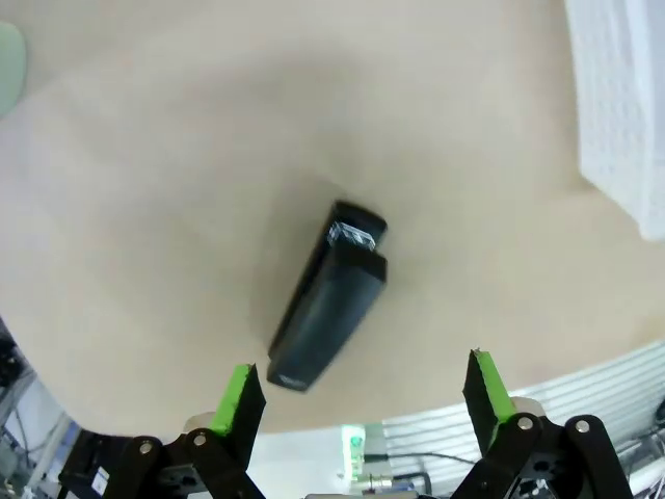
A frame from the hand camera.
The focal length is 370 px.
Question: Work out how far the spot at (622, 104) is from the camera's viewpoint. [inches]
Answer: 5 in.

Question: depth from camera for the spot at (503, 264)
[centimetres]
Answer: 23 cm.

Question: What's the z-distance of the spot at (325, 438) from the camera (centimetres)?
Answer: 44 cm.

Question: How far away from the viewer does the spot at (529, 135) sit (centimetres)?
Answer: 19 cm.

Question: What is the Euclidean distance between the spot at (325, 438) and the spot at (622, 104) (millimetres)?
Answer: 456 mm.

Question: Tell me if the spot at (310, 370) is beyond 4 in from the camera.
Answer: Yep.

